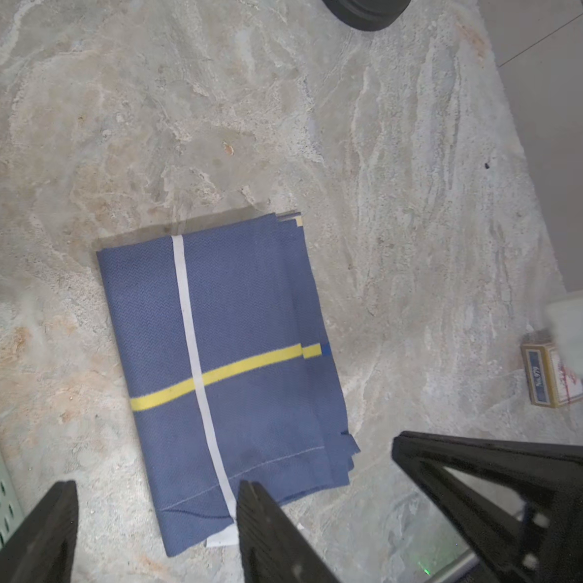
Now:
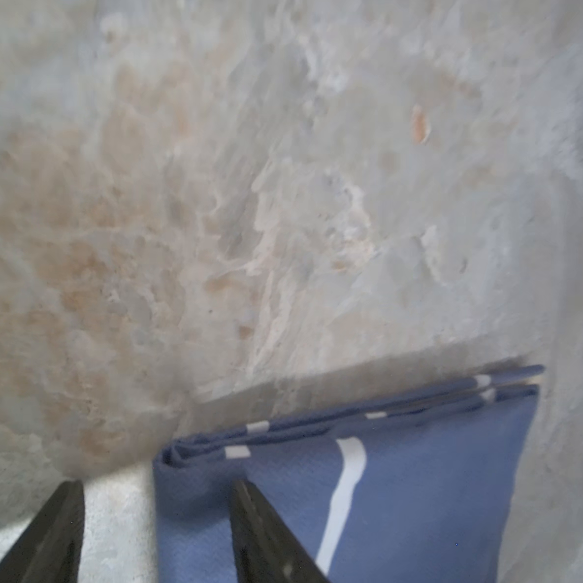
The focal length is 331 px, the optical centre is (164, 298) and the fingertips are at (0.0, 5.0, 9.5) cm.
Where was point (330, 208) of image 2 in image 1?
[195, 181]
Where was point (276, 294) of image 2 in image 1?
[178, 215]
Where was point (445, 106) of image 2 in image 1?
[238, 141]
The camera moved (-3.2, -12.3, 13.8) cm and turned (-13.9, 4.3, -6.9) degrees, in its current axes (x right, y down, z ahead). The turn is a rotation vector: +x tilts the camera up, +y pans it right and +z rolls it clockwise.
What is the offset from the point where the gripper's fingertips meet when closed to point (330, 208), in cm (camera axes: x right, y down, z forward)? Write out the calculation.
Same point in image 1: (195, 181)
Lens distortion: small
Without the rotation = (195, 181) rotated by (13.9, -4.3, 6.9) degrees = (193, 85)
Parallax in x = 193 - 330 = -137 px
Pixels from centre = 193 - 164 = 29 px
Depth = (focal length * move right - pixels from centre * move ahead) / parallax = (331 * (-3.2) - 29 * 13.8) / (-137) = (-1059.2 - 400.2) / (-137) = -1459.4 / (-137) = 10.7 cm
Right of the camera = (x - centre x) * depth / focal length = (330 - 164) * 10.7 / 331 = 5.4 cm
Down from the camera = (y - centre y) * depth / focal length = (208 - 298) * 10.7 / 331 = -2.9 cm
Offset = (right, down, depth) - fingertips = (5.4, -2.9, 10.7) - (0.0, 5.0, 9.5) = (5.4, -7.9, 1.2) cm
Between the fingers? no
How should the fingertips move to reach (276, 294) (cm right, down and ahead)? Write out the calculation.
Same point in image 1: (178, 215)
Lens distortion: small, but non-square pixels can throw off triangulation
Depth by eye ≈ 10.4 cm
Right of the camera = (x - centre x) * depth / focal length = (276 - 164) * 10.4 / 331 = 3.5 cm
Down from the camera = (y - centre y) * depth / focal length = (294 - 298) * 10.4 / 331 = -0.1 cm
Offset = (right, down, depth) - fingertips = (3.5, -0.1, 10.4) - (0.0, 5.0, 9.5) = (3.5, -5.1, 0.9) cm
Between the fingers? no
